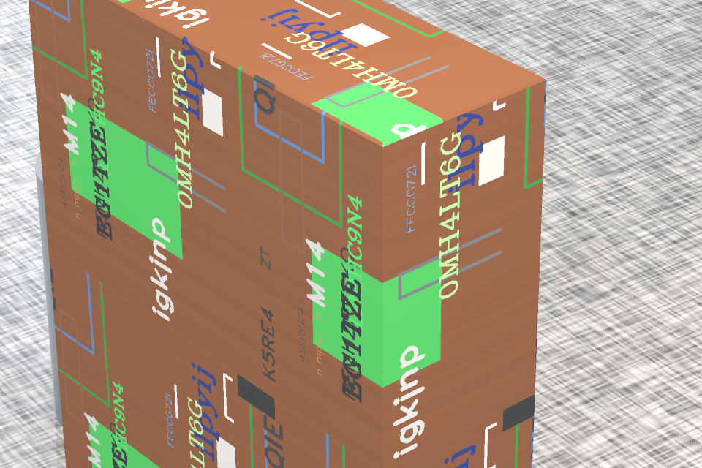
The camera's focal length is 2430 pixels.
**Question:** Tell me the distance from the camera to the spot at (57, 331). [inches]
**Answer:** 31.1 inches

**Question:** Going by depth from the camera, is the spot at (548, 246) the nearer one relative to the spot at (474, 297)? True or false?
**Answer:** False

**Question:** Which one's further back, the spot at (540, 445) or the spot at (144, 288)?
**Answer:** The spot at (540, 445)

**Question:** distance from the spot at (190, 279) to the spot at (144, 288) in inches?
**Answer:** 1.1 inches

